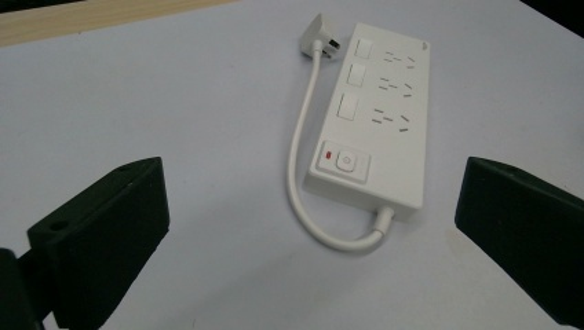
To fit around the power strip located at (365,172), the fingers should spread 3.3 inches.
